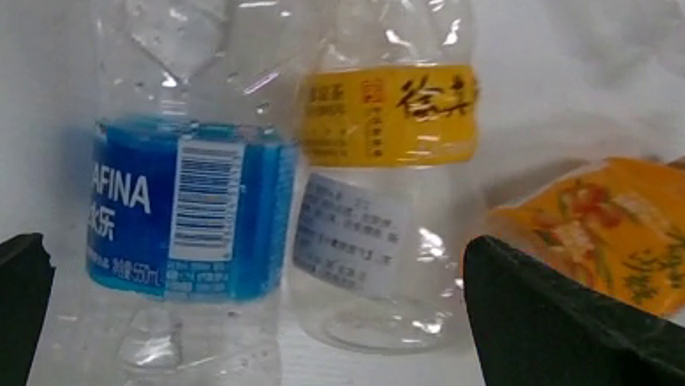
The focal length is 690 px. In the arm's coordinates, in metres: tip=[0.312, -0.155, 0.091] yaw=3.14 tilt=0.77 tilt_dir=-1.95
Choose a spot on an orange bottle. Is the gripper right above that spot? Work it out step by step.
Orange bottle: at (638, 230)
Where the gripper would land: (221, 218)
Gap right in the picture ≈ 0.156 m
Gap up in the picture ≈ -0.023 m
Picture right, in the arm's axes = (cos(yaw), sin(yaw)) = (cos(3.14), sin(3.14)) = (-1.000, 0.002)
Picture up, in the arm's axes = (-sin(yaw), cos(yaw)) = (-0.002, -1.000)
Move = gap right × picture right + gap up × picture up = 0.156 × (-1.000, 0.002) + (-0.023) × (-0.002, -1.000) = (-0.156, 0.023) m
Goal = tip + move = (0.312, -0.155) + (-0.156, 0.023) = (0.156, -0.132) m
Length of the move = √((-0.156)² + 0.023²) = 0.158 m
Lined up (within 0.02 m)? 0.158 ≥ 0.02, so no
